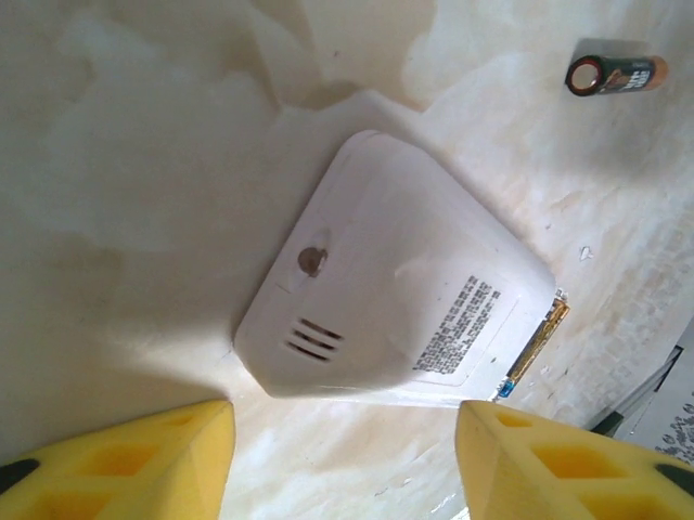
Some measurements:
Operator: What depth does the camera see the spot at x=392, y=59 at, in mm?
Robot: approx. 78 mm
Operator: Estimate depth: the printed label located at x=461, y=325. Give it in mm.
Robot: approx. 103 mm
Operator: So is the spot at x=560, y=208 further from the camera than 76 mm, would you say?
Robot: yes
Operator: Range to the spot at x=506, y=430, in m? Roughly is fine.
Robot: approx. 0.07 m
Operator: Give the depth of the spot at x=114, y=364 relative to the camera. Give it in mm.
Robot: approx. 71 mm
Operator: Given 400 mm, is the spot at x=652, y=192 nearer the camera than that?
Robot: yes
